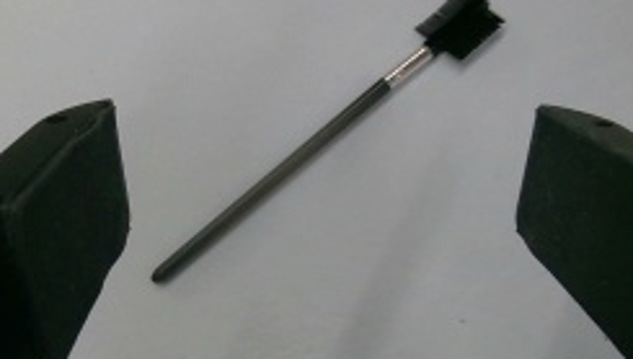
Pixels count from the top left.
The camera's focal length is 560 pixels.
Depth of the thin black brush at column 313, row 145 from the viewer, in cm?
That's 21.2 cm.
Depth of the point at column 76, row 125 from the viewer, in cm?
That's 9.2 cm.
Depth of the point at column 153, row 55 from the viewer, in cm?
That's 24.4 cm.
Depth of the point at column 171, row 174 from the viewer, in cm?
That's 22.2 cm.
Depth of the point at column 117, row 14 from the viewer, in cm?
That's 25.6 cm.
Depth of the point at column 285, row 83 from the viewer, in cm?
That's 22.5 cm.
